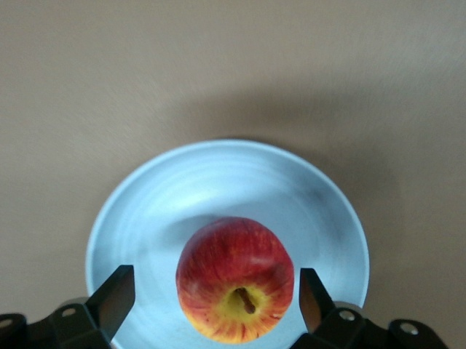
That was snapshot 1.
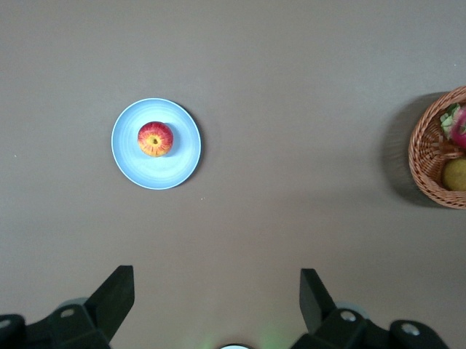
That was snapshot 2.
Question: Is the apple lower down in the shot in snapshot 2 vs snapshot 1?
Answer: no

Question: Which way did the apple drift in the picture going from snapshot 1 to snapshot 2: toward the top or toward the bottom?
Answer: toward the top

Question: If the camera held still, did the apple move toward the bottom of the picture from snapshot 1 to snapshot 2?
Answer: no

